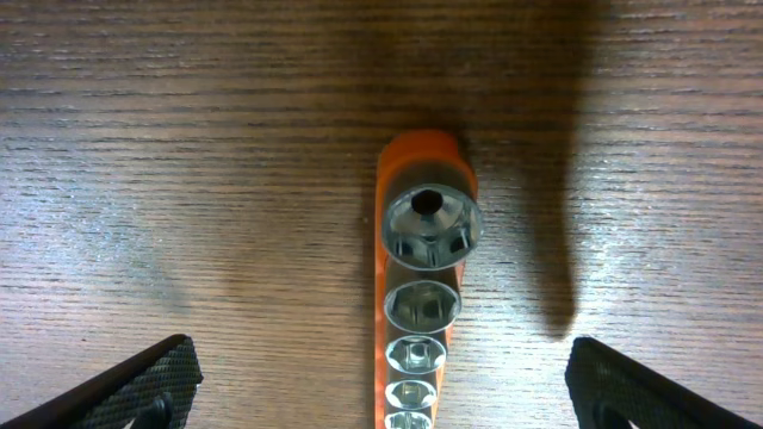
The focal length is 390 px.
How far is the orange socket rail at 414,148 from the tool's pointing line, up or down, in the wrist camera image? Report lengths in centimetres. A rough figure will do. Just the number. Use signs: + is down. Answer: -5
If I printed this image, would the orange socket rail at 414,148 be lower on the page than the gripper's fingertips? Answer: no
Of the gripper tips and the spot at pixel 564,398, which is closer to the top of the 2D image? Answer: the gripper tips
